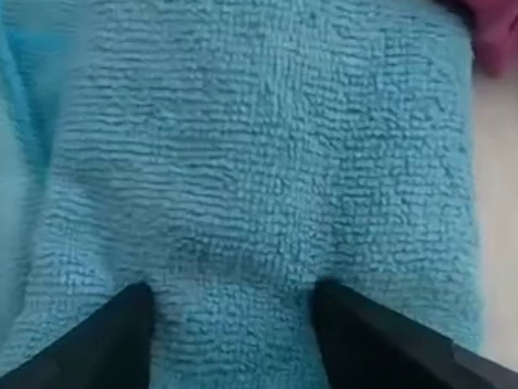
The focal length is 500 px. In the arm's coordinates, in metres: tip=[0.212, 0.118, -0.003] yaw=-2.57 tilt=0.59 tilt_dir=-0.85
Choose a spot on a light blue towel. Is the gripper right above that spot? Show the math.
Light blue towel: pixel (201, 118)
Going straight down, the gripper lands at: (242, 305)
Offset right in the picture ≈ -0.008 m
Offset up in the picture ≈ 0.038 m
Picture right, in the arm's axes = (cos(yaw), sin(yaw)) = (cos(-2.57), sin(-2.57)) = (-0.841, -0.541)
Picture up, in the arm's axes = (-sin(yaw), cos(yaw)) = (0.541, -0.841)
Move = offset right · picture right + offset up · picture up = -0.008 · (-0.841, -0.541) + 0.038 · (0.541, -0.841) = (0.027, -0.028) m
Target = tip + move = (0.212, 0.118) + (0.027, -0.028) = (0.239, 0.090) m
Length of the move = √(0.027² + (-0.028)²) = 0.039 m
Lined up (within 0.02 m)? 0.039 ≥ 0.02, so no
